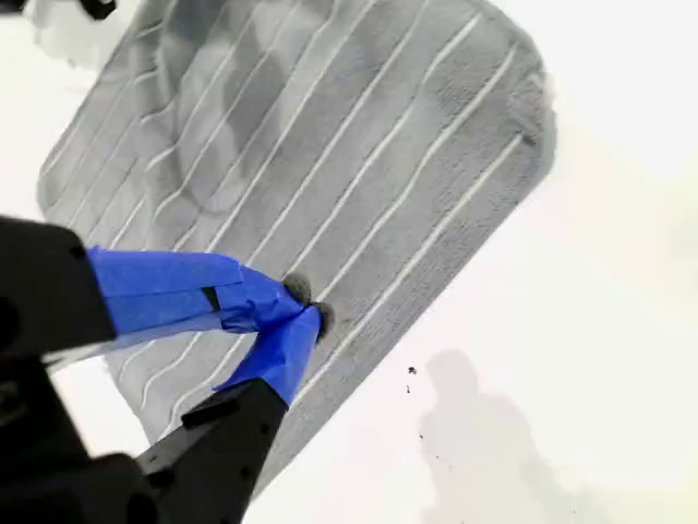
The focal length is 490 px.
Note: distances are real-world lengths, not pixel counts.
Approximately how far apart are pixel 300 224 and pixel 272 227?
20 mm

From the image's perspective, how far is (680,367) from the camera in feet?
0.548

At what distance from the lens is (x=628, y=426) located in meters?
0.174

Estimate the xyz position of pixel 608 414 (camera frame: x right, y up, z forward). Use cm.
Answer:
(9.2, -5.5, 17.8)

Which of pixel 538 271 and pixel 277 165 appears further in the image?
pixel 277 165

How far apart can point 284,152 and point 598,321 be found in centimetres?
16.6

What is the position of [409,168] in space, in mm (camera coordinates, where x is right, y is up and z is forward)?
(25, 41, 218)

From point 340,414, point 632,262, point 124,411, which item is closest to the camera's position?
point 632,262

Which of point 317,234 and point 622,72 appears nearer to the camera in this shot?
point 622,72

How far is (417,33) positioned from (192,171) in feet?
0.511

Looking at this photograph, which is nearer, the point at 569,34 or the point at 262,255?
the point at 569,34

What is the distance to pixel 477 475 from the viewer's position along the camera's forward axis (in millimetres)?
202

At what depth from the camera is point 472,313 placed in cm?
20.4

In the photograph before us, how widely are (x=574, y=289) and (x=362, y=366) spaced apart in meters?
0.100

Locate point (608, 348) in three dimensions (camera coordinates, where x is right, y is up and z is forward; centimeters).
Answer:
(9.1, -3.1, 17.8)

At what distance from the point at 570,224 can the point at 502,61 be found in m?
0.070

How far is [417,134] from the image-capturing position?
21.7 centimetres

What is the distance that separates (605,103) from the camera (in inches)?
7.02

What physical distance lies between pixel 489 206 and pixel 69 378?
1.138 ft

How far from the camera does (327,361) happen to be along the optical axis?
244 mm

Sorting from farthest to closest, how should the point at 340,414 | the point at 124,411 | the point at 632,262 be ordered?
the point at 124,411 > the point at 340,414 > the point at 632,262

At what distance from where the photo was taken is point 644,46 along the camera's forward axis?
17.2cm

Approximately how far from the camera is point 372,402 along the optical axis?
0.754 feet
